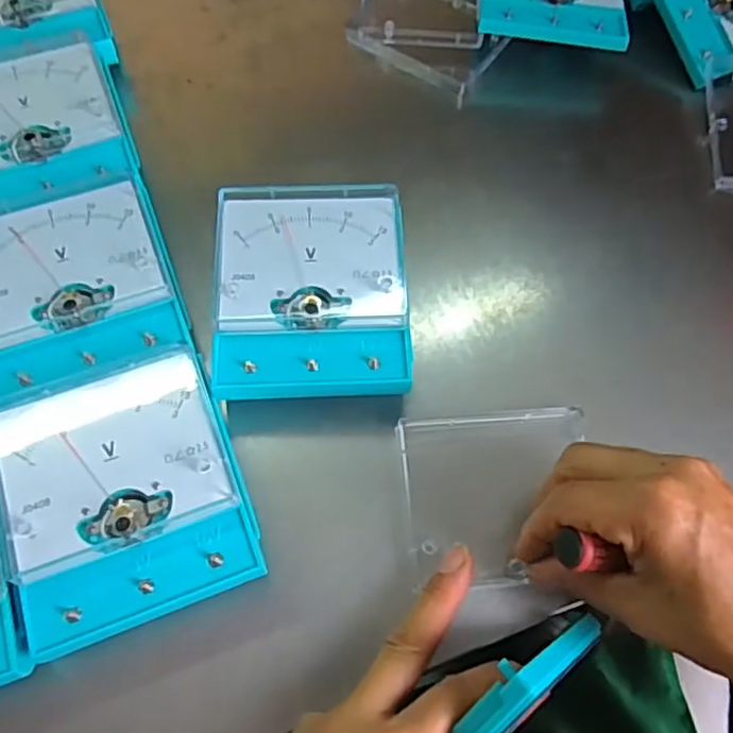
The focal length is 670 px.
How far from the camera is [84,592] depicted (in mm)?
281

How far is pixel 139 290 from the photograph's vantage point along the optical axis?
1.124 feet

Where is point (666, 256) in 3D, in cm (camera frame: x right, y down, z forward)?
(18.1, -6.6, 40.3)

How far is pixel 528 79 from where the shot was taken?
0.472 meters

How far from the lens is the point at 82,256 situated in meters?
0.347

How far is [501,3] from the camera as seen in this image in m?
0.441

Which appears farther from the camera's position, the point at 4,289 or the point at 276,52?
the point at 276,52

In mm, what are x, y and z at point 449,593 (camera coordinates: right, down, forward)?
(36, 99, 292)

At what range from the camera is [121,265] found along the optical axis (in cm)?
34.7

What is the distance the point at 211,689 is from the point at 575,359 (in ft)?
0.814

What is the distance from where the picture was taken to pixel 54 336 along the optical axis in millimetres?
332

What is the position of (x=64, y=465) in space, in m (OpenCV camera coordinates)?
(-0.135, 0.044, 0.298)

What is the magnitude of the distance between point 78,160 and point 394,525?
269 millimetres

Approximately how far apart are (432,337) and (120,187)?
190 millimetres

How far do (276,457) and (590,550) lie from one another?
156 mm

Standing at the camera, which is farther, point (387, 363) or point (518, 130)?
point (518, 130)

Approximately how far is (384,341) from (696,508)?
160 millimetres

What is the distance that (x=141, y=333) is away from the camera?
0.331 metres

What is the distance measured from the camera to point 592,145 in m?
0.443

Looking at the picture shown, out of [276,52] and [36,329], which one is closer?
[36,329]

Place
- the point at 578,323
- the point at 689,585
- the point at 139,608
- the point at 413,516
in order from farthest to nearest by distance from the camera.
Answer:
1. the point at 578,323
2. the point at 413,516
3. the point at 139,608
4. the point at 689,585

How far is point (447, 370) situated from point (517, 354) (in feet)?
0.138

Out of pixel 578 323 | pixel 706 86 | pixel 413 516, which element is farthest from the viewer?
pixel 706 86
